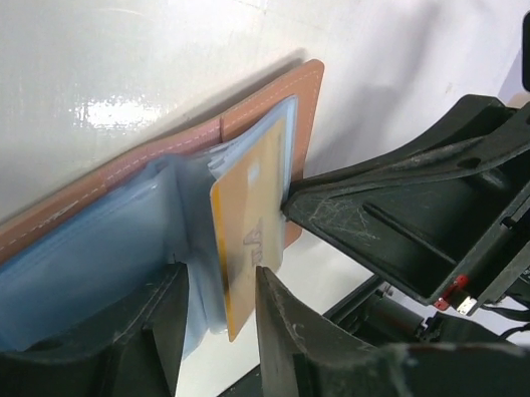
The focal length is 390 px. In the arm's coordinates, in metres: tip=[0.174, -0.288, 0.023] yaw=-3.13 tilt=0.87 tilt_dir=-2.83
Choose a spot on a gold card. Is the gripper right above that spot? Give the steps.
Gold card: at (248, 193)
Spot straight below the gripper: (219, 270)
Offset right in the image: about 0.019 m
Offset up in the image: about 0.024 m
Image right, in the arm's axes = (cos(yaw), sin(yaw)) = (cos(-3.13), sin(-3.13)) = (-1.000, -0.012)
Image up, in the arm's axes = (-sin(yaw), cos(yaw)) = (0.012, -1.000)
Move = offset right * image right + offset up * image up = 0.019 * (-1.000, -0.012) + 0.024 * (0.012, -1.000) = (-0.019, -0.024) m
Target = tip + move = (0.174, -0.288) + (-0.019, -0.024) = (0.155, -0.312) m
Length of the move = sqrt((-0.019)^2 + (-0.024)^2) = 0.031 m
Lined up (within 0.02 m)? 0.031 >= 0.02, so no
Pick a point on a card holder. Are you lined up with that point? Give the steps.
Card holder: at (152, 223)
Spot straight below the gripper: (219, 270)
Offset right in the image: about -0.020 m
Offset up in the image: about 0.028 m
Image right, in the arm's axes = (cos(yaw), sin(yaw)) = (cos(-3.13), sin(-3.13)) = (-1.000, -0.012)
Image up, in the arm's axes = (-sin(yaw), cos(yaw)) = (0.012, -1.000)
Move = offset right * image right + offset up * image up = -0.020 * (-1.000, -0.012) + 0.028 * (0.012, -1.000) = (0.020, -0.028) m
Target = tip + move = (0.174, -0.288) + (0.020, -0.028) = (0.194, -0.316) m
Length of the move = sqrt(0.020^2 + (-0.028)^2) = 0.034 m
Lined up (within 0.02 m)? 0.034 >= 0.02, so no
